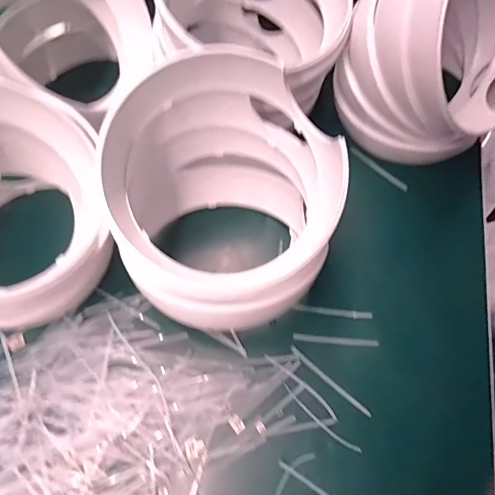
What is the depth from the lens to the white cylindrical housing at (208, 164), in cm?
24.2
